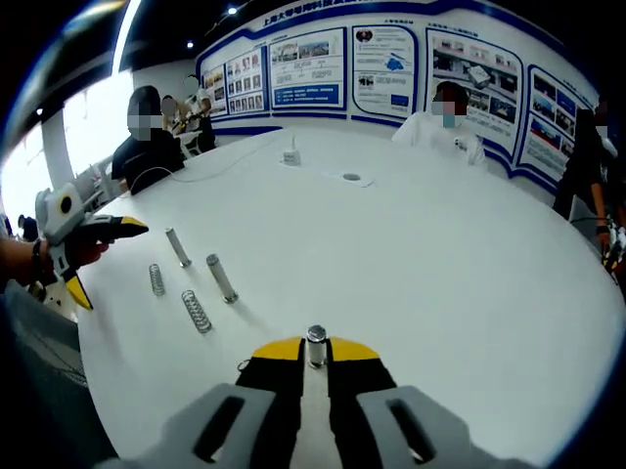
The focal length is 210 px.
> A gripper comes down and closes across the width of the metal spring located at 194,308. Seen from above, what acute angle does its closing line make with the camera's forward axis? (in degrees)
44
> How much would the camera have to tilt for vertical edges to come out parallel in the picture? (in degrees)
38
